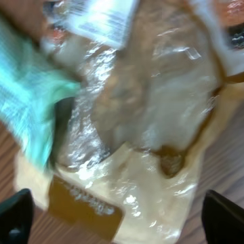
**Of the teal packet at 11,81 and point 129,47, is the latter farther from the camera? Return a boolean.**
false

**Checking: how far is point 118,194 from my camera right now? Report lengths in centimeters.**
16.9 centimeters

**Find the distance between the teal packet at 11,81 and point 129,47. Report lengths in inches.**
3.7 inches

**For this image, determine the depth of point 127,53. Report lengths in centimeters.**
14.1 centimeters

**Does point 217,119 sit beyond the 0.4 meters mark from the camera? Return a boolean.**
false

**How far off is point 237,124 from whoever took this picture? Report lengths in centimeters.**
15.0 centimeters

